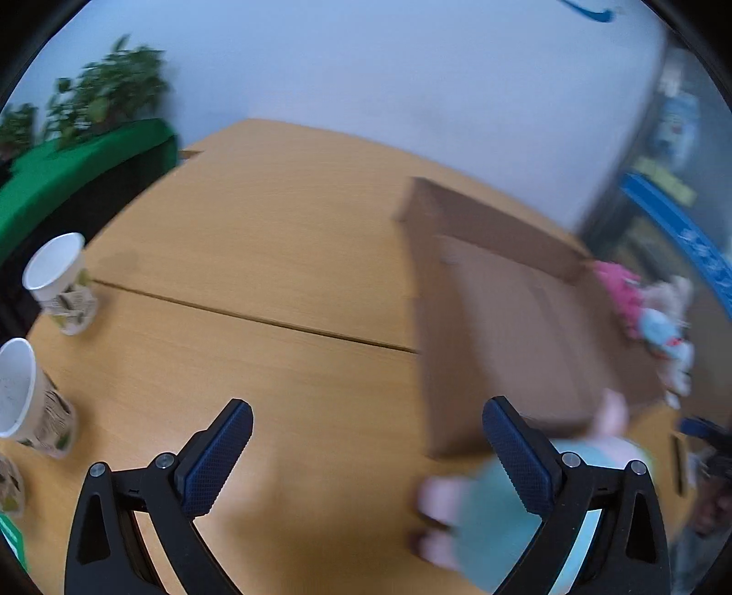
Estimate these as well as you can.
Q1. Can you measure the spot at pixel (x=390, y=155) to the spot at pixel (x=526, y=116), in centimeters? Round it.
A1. 58 cm.

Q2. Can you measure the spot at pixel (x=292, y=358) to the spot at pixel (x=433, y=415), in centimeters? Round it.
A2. 11 cm.

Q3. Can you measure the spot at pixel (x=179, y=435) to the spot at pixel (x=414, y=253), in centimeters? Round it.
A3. 29 cm.

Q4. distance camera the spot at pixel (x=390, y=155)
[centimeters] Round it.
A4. 69 cm.

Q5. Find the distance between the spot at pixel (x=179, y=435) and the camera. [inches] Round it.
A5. 5 in.

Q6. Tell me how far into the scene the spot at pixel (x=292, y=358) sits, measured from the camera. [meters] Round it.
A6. 0.20 m.

